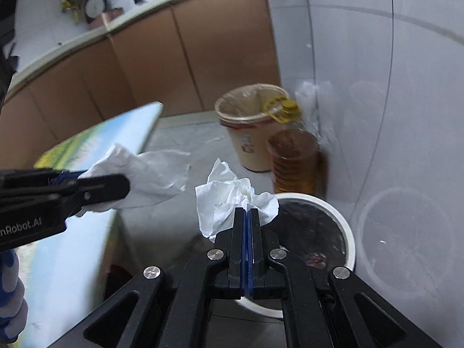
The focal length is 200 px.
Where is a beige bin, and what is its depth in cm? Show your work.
Pixel: (240, 110)
Edges: (238, 155), (256, 83)
Apparent span = sqrt((256 - 238)^2 + (155 - 83)^2) = 74 px
True span: about 30.7 cm
Distance from the camera = focal length * true span / apparent span = 200 * 30.7 / 74 = 83.0 cm
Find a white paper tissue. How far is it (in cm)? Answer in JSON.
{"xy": [225, 192], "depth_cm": 14.5}
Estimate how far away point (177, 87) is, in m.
1.039
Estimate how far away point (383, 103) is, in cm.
18.9
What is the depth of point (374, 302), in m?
0.046
